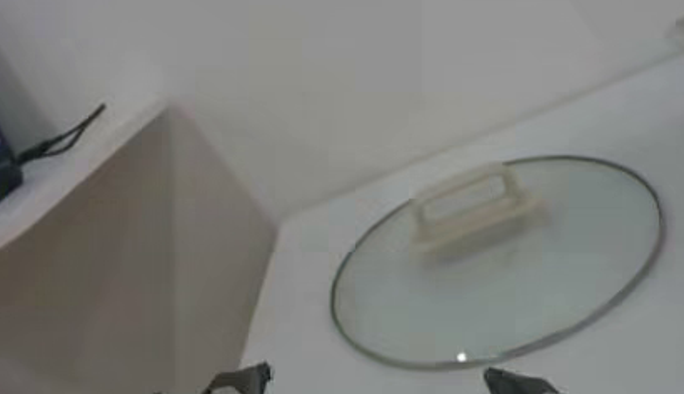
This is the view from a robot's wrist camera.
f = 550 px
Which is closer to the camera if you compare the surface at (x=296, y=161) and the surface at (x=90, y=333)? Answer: the surface at (x=296, y=161)
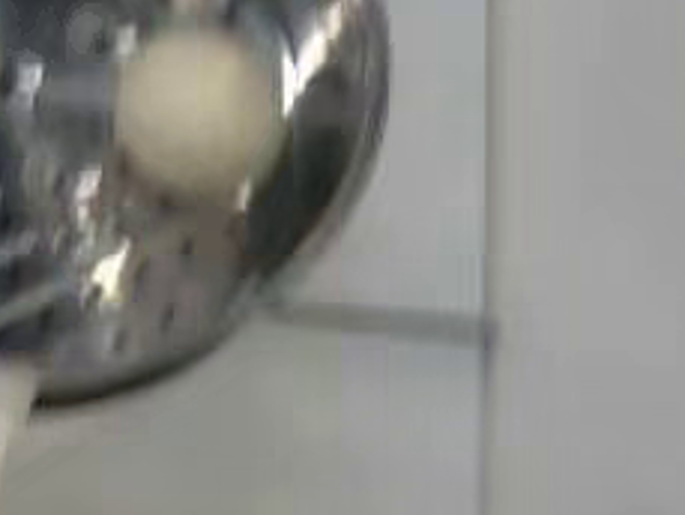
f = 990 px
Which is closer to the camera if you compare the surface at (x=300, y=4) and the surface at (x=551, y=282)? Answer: the surface at (x=300, y=4)
